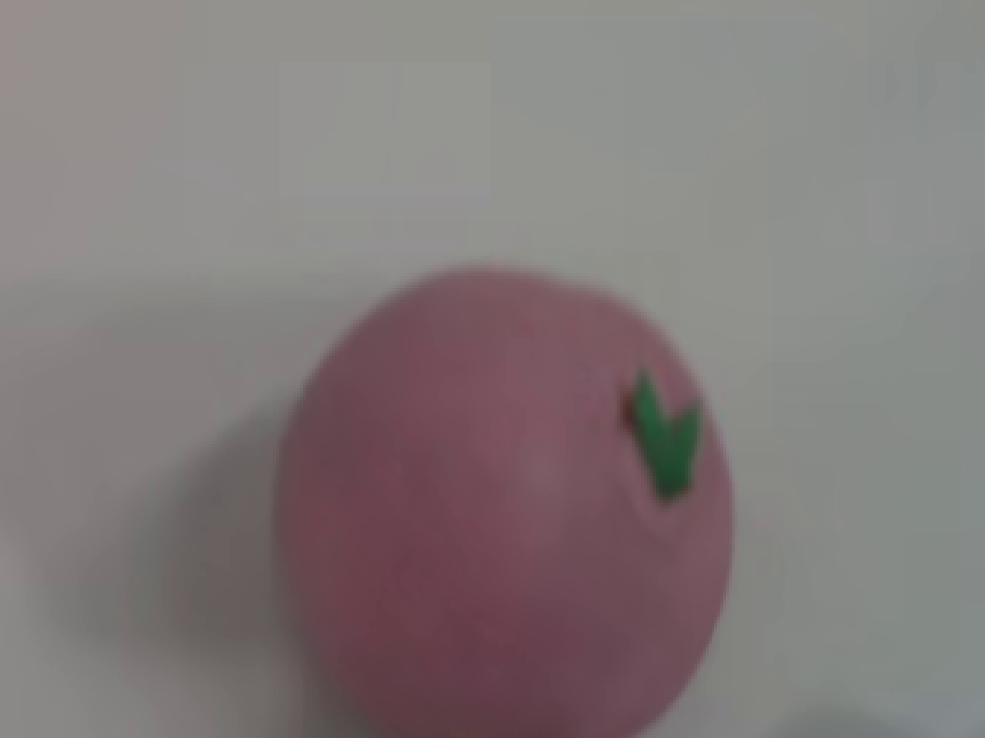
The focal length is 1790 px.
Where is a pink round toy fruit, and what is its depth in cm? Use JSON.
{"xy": [507, 492], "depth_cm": 20.6}
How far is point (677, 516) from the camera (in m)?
0.225
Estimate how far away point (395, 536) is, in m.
0.206
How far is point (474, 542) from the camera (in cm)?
20.5
